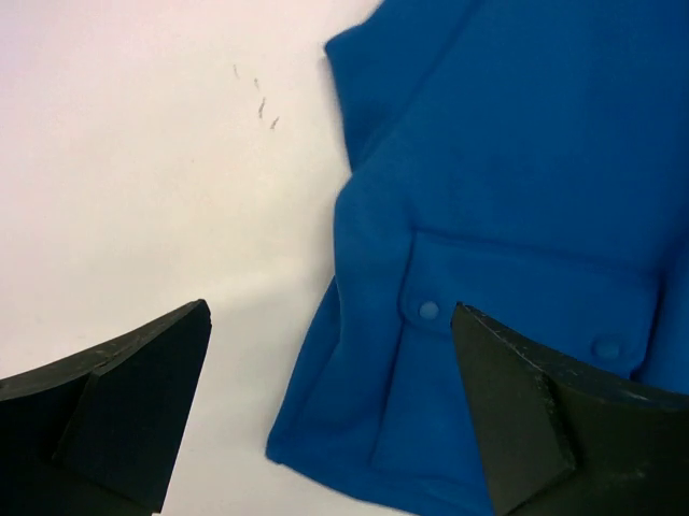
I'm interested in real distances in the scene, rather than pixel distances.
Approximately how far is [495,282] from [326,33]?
0.23 meters

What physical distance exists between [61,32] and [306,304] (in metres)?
0.33

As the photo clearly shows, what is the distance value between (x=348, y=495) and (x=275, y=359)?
0.12 m

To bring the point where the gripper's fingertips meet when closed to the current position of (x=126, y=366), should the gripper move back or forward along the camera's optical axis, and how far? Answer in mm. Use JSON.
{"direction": "back", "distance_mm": 54}

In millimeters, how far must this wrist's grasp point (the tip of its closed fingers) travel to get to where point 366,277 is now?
136

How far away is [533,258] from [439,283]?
0.07 meters

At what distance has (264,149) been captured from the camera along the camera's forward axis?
34.1 cm

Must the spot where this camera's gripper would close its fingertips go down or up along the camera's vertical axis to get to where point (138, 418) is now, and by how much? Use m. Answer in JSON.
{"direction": "down", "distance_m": 0.020}

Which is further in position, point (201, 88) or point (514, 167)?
point (201, 88)

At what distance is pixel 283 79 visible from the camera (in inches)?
13.27

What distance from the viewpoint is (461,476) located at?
0.30 m

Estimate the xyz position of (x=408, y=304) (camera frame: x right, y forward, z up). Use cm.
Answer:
(4.2, 29.5, -3.2)

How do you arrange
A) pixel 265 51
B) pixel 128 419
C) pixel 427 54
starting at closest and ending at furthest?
pixel 128 419, pixel 427 54, pixel 265 51

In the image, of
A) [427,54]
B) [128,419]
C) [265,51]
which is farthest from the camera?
[265,51]

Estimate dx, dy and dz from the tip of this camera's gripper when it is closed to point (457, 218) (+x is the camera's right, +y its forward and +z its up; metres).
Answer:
(0.080, 0.138, 0.046)

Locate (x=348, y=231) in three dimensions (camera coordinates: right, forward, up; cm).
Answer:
(0.0, 28.7, 1.8)

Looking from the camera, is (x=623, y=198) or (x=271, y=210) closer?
(x=623, y=198)

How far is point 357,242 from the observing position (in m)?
0.28

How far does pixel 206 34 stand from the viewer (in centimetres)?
34.9

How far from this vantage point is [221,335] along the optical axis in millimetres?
350

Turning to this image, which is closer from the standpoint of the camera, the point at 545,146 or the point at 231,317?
the point at 545,146

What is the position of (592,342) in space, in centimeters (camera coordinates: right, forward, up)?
(16.7, 28.6, -5.7)

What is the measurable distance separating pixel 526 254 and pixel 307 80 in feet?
0.70

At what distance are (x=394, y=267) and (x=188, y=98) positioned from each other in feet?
0.75

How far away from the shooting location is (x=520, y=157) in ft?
0.92

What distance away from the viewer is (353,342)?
0.998 ft

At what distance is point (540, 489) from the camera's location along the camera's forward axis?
8.3 cm
